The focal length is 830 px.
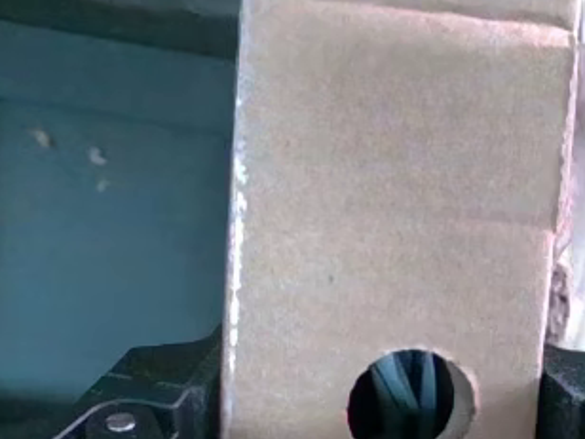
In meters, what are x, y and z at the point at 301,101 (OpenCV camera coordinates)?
(0.001, -0.017, 0.126)

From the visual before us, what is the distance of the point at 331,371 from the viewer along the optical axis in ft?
0.418

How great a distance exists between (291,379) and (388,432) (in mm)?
21

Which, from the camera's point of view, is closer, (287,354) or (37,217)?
(287,354)

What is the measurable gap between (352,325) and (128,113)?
34.9 cm

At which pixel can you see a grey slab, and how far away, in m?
[80,209], 0.459 m

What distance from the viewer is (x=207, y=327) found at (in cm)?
47.1

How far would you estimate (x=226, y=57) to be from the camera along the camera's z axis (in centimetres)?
45.5

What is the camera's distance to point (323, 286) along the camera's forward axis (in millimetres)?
127

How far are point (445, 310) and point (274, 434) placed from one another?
0.033 m

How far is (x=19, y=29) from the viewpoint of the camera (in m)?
0.445

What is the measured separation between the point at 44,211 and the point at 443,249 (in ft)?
1.198

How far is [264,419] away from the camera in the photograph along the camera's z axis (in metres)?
0.127

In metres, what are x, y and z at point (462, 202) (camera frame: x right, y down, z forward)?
(0.026, -0.002, 0.128)

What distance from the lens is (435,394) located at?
0.136m

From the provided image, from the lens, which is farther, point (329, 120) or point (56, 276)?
point (56, 276)

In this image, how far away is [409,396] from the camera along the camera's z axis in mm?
136
